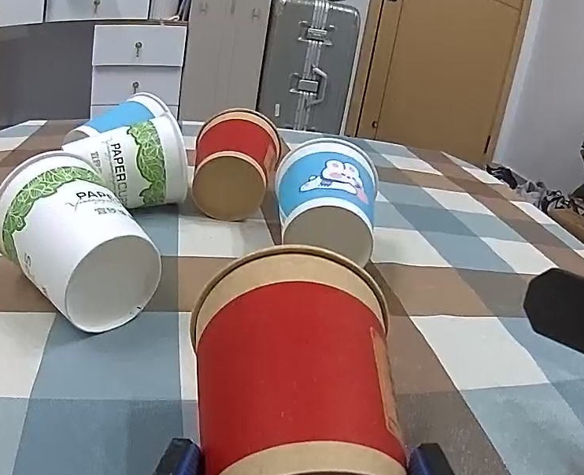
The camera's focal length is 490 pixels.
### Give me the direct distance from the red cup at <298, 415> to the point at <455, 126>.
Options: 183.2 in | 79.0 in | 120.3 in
120.3 in

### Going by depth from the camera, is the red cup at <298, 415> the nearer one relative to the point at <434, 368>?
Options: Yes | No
Yes

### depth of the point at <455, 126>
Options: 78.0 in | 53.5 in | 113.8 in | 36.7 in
113.8 in

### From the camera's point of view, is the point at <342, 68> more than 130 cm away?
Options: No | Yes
Yes

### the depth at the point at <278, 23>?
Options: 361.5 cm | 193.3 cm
193.3 cm

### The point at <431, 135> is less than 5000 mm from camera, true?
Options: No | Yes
Yes

